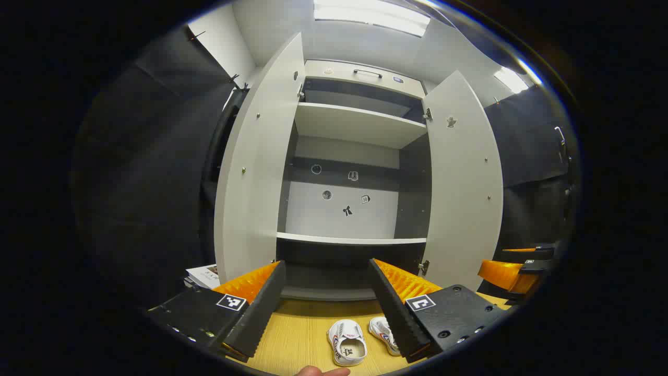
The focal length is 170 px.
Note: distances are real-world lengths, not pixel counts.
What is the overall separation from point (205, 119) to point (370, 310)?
51.32 inches

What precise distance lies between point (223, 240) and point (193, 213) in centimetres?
76.6

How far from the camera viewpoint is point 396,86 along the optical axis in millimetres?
509

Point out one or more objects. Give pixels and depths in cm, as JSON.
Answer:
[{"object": "booklet", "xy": [204, 275], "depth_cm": 43.4}, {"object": "shoe cabinet", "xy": [355, 156], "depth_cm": 65.6}]

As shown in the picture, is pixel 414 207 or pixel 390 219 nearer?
pixel 414 207

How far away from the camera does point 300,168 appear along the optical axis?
2.083 feet

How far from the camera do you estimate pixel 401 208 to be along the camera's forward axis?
0.611 metres

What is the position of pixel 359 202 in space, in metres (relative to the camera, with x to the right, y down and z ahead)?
(0.101, 0.052, 0.644)

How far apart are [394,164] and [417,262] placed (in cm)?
44.8

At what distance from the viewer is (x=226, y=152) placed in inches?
6.57

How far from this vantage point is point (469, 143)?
27.1 cm

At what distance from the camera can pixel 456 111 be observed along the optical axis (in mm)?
305

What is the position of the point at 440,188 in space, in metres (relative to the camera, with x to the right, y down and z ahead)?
(0.289, -0.006, 0.383)

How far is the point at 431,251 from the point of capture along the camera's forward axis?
0.376 meters

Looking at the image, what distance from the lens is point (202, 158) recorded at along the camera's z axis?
71.0 centimetres

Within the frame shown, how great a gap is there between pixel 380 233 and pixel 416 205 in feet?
0.700

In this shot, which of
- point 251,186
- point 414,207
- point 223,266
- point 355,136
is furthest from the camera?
point 355,136

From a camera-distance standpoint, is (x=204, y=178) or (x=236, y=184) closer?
(x=236, y=184)
